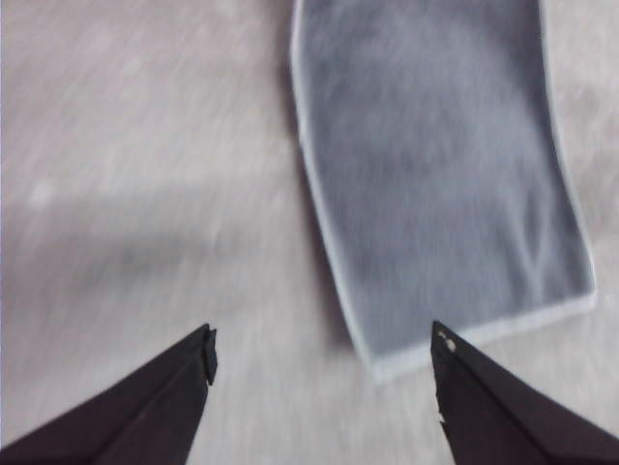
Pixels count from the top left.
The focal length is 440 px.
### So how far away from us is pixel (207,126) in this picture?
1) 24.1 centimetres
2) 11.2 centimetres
1) 24.1 centimetres

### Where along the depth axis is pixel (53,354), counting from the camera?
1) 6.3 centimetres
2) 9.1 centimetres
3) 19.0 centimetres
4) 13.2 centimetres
3) 19.0 centimetres

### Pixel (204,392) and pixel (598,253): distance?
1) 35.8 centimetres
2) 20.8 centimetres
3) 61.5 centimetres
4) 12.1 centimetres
1) 35.8 centimetres

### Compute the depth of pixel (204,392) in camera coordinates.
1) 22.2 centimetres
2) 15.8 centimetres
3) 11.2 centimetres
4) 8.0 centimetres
3) 11.2 centimetres

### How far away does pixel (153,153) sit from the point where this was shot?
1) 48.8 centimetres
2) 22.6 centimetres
2) 22.6 centimetres

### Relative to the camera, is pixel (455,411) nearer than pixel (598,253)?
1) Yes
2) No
1) Yes

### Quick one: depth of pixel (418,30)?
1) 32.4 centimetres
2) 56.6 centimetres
1) 32.4 centimetres

